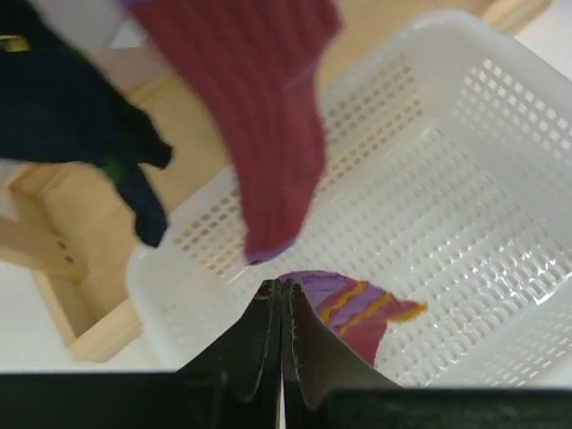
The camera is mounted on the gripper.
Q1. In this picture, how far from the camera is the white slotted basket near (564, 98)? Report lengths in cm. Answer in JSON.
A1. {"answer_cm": 32.9}

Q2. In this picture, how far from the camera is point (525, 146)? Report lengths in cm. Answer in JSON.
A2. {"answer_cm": 38.1}

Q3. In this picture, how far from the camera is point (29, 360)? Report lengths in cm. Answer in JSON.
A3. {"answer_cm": 50.4}

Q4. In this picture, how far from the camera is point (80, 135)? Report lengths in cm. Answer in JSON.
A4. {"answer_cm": 19.4}

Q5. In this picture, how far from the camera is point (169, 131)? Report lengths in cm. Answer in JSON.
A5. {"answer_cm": 54.1}

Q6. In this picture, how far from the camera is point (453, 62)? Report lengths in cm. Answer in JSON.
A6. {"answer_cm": 39.0}

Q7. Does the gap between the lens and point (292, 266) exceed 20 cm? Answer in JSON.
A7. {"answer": true}

